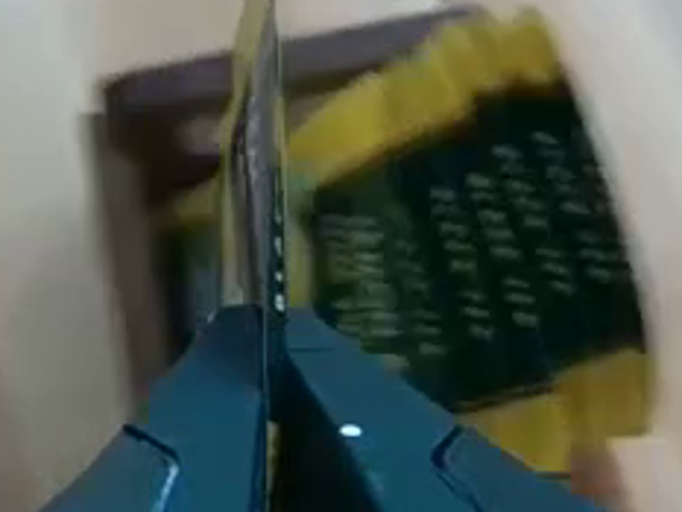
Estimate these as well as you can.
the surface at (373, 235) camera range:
15.0 centimeters.
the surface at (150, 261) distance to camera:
16.7 centimeters.
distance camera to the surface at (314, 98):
16.4 centimeters.
